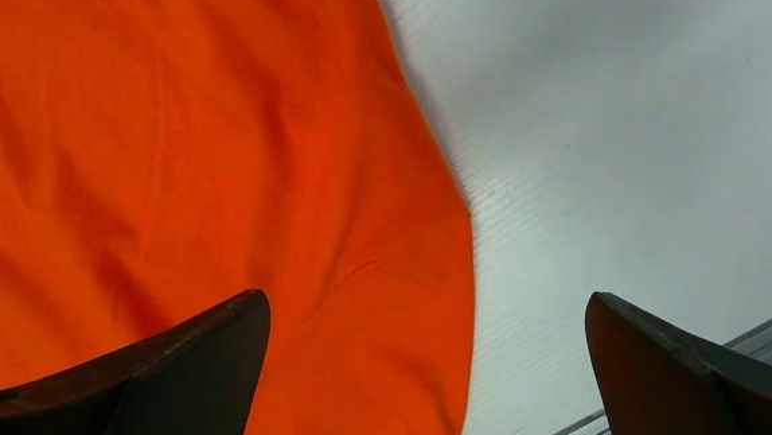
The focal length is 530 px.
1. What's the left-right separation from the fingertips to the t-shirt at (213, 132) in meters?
0.095 metres left
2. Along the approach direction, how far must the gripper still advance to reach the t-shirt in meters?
0.107 metres
